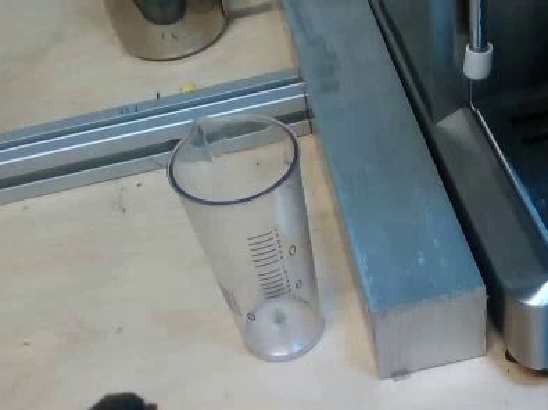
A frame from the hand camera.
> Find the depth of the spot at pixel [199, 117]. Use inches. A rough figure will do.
20 inches
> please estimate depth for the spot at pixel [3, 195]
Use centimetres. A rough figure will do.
52 centimetres
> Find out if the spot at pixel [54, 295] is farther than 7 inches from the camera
yes
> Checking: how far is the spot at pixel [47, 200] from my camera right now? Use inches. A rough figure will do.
20 inches
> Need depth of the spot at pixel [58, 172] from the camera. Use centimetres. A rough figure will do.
52 centimetres
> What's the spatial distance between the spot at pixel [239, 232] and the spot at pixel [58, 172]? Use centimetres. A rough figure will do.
23 centimetres
